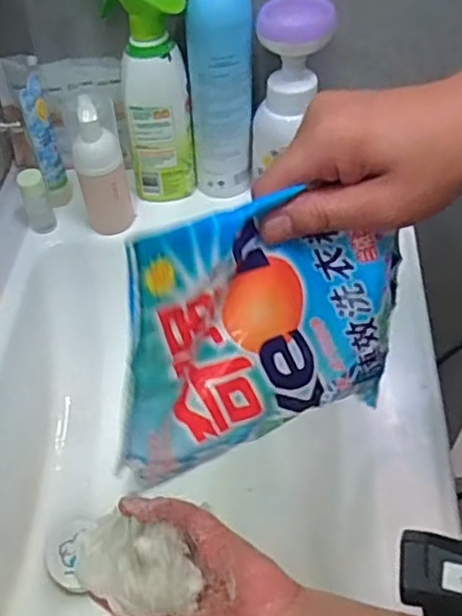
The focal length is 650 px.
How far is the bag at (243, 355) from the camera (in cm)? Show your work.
Opposite edges: (137, 489), (396, 235)
True size ≈ 18.9 cm
Apparent size = sqrt((396 - 137)^2 + (489 - 235)^2) = 363 px
Distance = focal length * true size / apparent size = 650 * 18.9 / 363 = 33.8 cm
